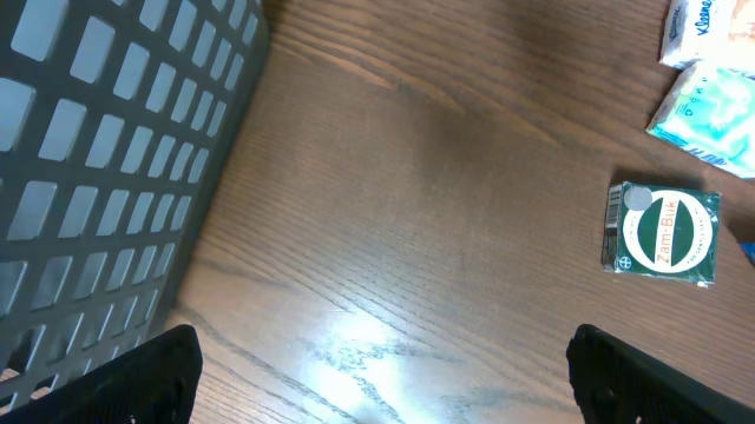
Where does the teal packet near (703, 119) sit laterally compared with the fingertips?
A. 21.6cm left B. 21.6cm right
B

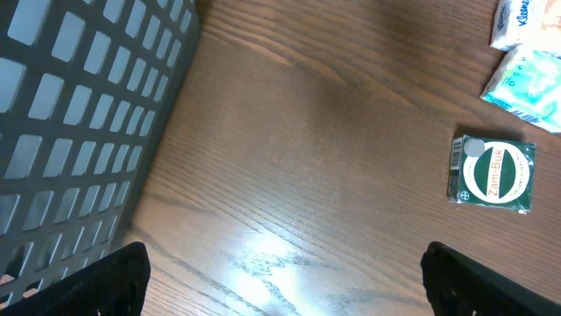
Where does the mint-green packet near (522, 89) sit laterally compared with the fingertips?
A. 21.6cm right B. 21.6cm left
A

